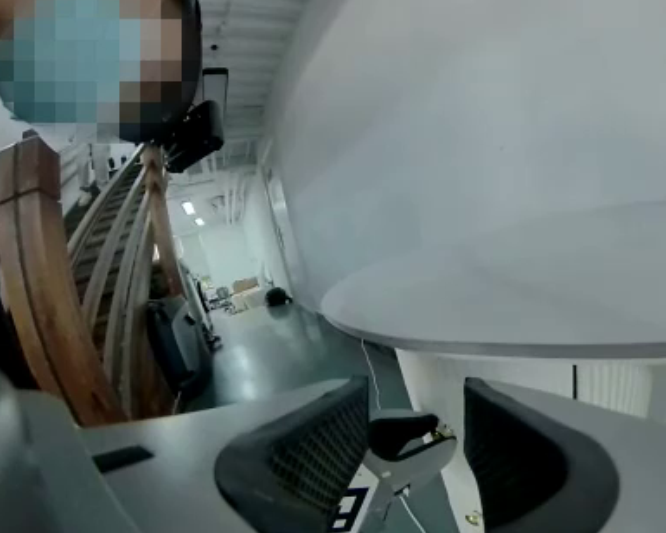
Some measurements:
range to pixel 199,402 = 1.848 metres
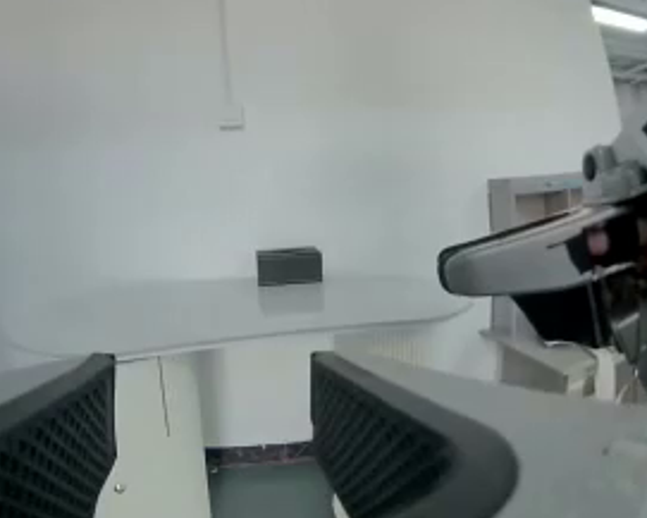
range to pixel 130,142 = 1.136 metres
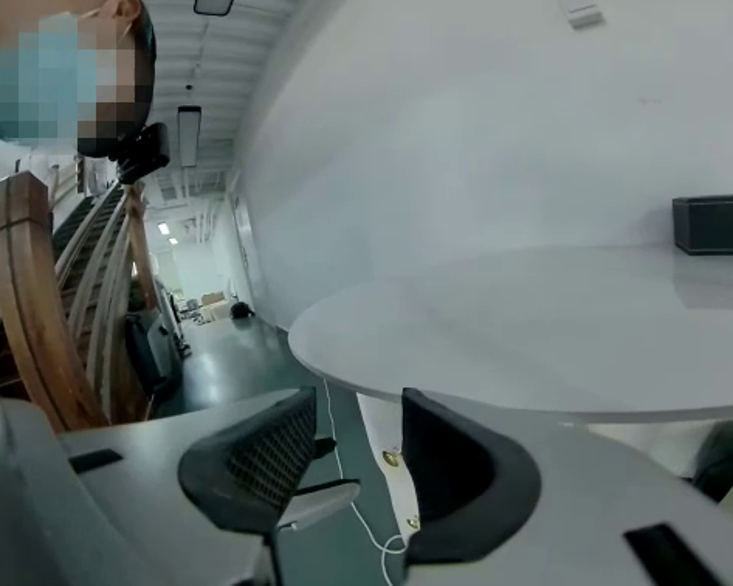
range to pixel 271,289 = 2.558 metres
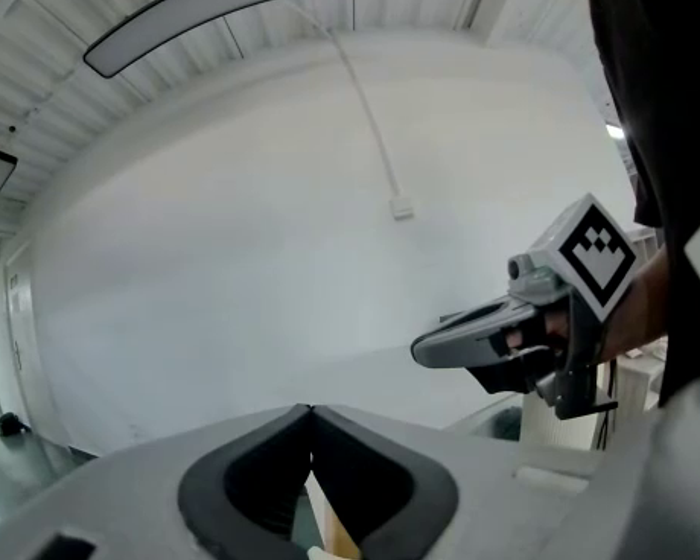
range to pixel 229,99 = 1.050 metres
